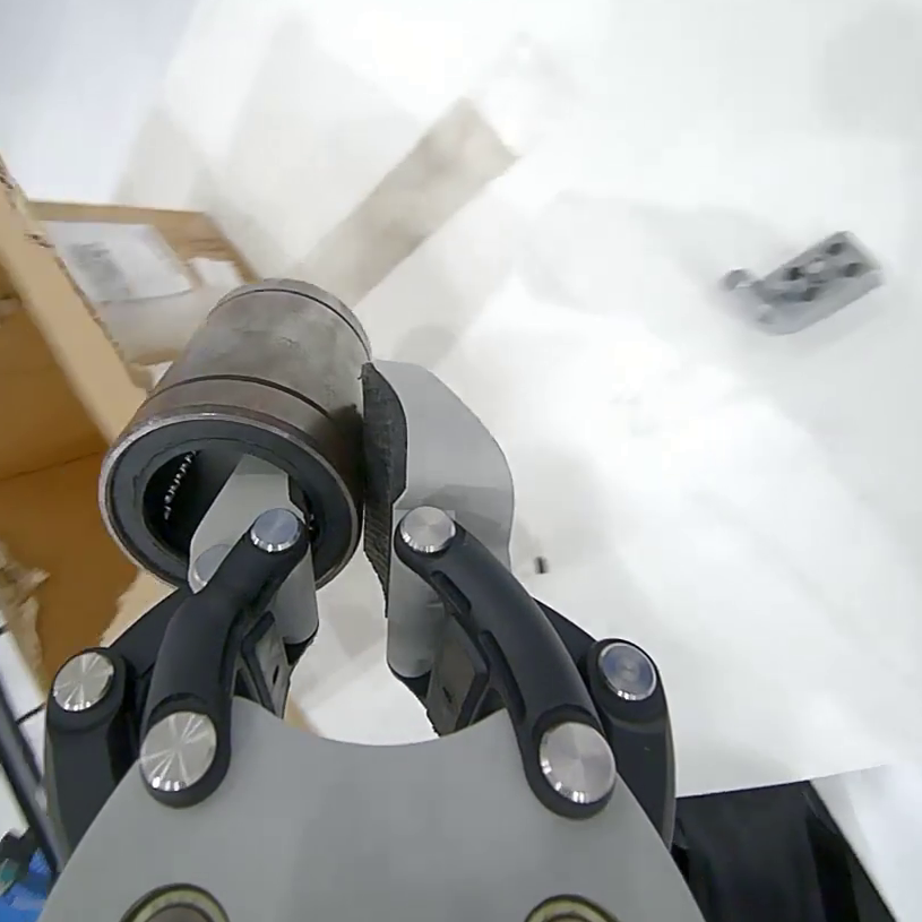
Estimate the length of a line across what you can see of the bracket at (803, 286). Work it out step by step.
Physical size ≈ 2.6 cm
Endpoints: (793, 258), (817, 322)
Size in pixels = sqrt((817 - 793)^2 + (322 - 258)^2) = 68 px
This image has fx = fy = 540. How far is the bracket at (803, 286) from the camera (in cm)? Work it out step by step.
Depth = focal length * physical size / size in pixels = 540 * 2.6 / 68 = 20.6 cm
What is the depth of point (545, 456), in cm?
29.4
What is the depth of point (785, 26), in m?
0.197
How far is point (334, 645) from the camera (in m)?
0.427
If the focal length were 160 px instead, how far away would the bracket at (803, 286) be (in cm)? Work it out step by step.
Depth = focal length * physical size / size in pixels = 160 * 2.6 / 68 = 6.1 cm
